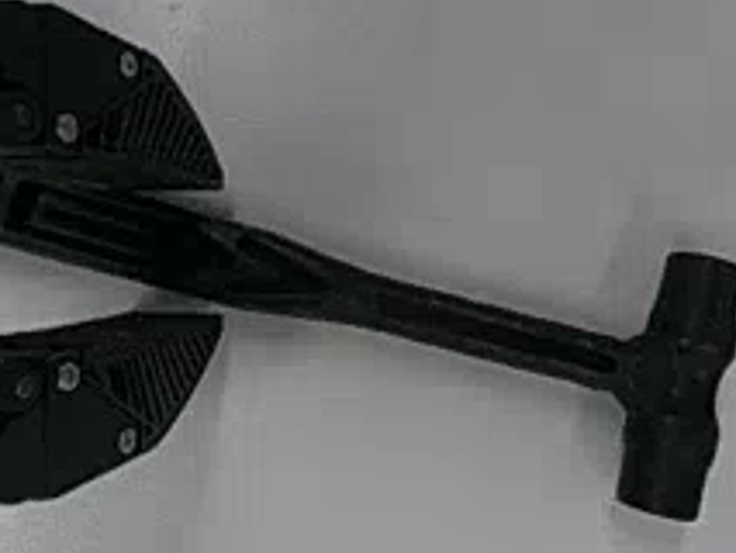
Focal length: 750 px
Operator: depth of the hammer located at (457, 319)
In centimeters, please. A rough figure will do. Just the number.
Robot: 19
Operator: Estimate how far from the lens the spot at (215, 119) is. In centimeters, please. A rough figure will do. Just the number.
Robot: 21
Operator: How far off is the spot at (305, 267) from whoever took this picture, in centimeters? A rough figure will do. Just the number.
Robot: 19
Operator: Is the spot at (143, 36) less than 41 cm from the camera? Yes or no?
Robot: Yes.
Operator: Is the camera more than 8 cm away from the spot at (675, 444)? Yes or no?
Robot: Yes.
